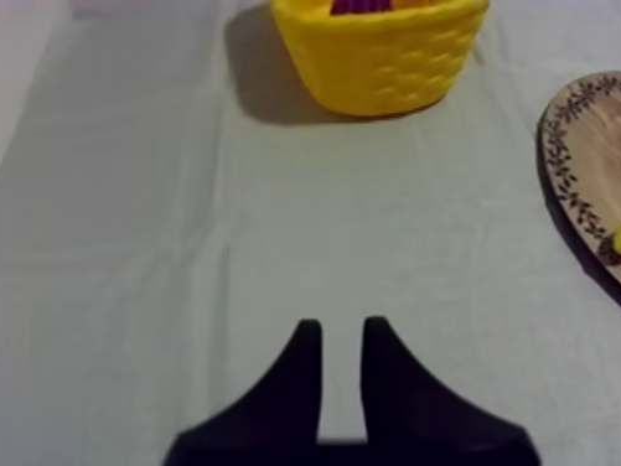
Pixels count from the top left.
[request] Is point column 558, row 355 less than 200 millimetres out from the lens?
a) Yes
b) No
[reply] b) No
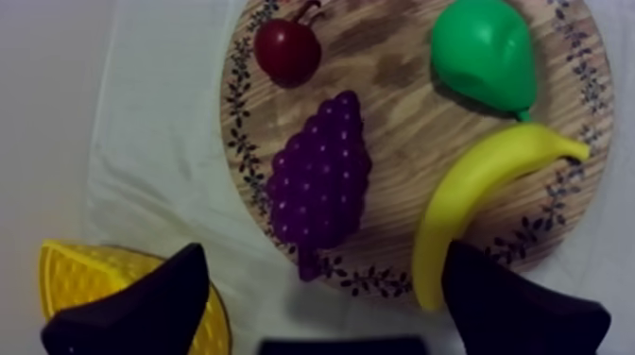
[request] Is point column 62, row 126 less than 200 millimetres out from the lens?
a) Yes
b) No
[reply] b) No
